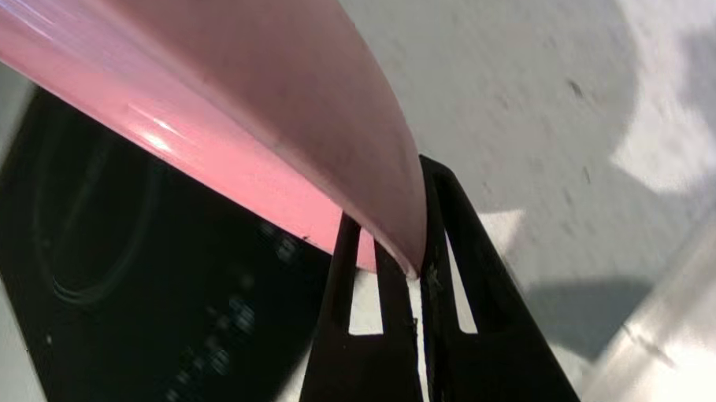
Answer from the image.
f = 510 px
From the lens, the surface at (256, 304) is about 10 inches away.
From the lens, the surface at (173, 245) is about 12 inches away.
Of the surface at (242, 275) and the surface at (476, 193), the one with the larger depth is the surface at (242, 275).
The depth at the surface at (187, 291) is 12 inches.
The photo places the surface at (291, 288) at a depth of 10 inches.
The surface at (233, 341) sits 11 inches from the camera.
